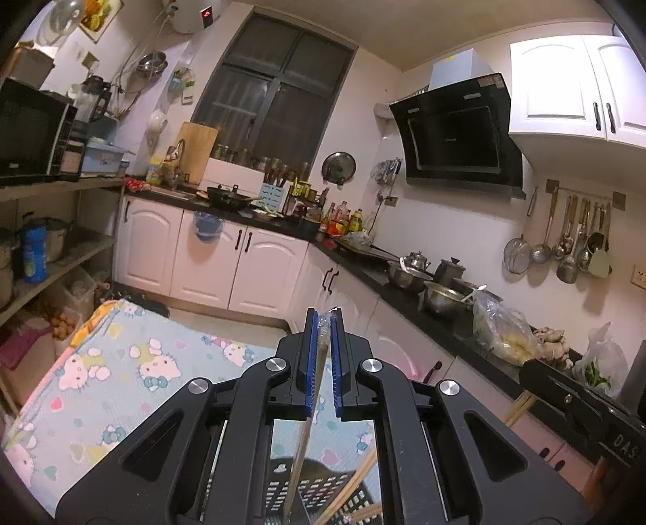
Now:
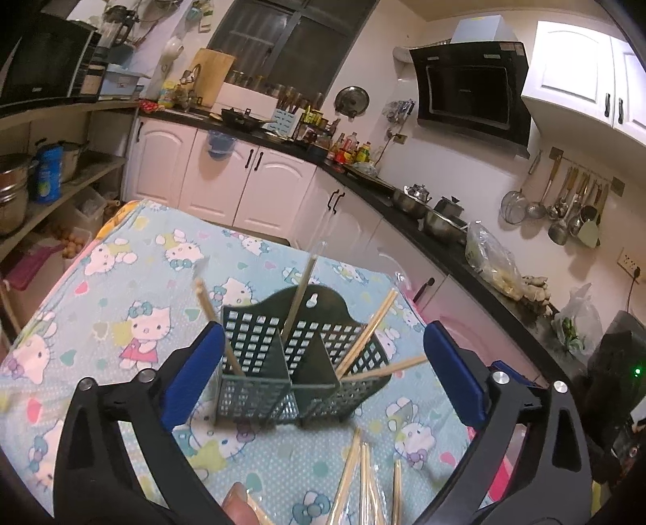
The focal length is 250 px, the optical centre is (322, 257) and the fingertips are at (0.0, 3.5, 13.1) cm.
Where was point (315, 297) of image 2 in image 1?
[283, 466]
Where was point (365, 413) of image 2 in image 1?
out of view
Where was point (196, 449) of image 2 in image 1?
out of view
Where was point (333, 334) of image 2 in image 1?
[312, 488]
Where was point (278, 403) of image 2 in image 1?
out of view
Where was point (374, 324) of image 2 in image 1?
[362, 473]
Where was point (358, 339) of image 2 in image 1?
[343, 489]
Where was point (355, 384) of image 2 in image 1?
out of view
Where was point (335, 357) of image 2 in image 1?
[313, 508]
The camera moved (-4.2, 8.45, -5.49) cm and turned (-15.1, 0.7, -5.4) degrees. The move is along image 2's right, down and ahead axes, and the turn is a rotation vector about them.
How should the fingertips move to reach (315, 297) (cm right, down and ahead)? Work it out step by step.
Match in image 1: (283, 466)
Lens distortion: too large to triangulate
Depth ≈ 24.6 cm
Right of the camera = (x - centre x) · depth / focal length = (315 - 322) · 24.6 / 250 = -0.7 cm
Down from the camera = (y - centre y) · depth / focal length = (297 - 257) · 24.6 / 250 = 3.9 cm
Offset = (right, down, depth) - fingertips = (-0.7, 3.9, 24.6) - (0.0, 3.5, 13.1) = (-0.7, 0.4, 11.5) cm
Between the fingers? no
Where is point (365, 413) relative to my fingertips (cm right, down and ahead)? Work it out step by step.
Match in image 1: out of view, so can't triangulate
Depth ≈ 29.8 cm
Right of the camera ≈ 6.1 cm
Down from the camera ≈ 22.0 cm
Offset = (right, down, depth) - fingertips = (6.1, 22.0, 29.8) - (0.0, 3.5, 13.1) = (6.1, 18.5, 16.7) cm
Between the fingers? no
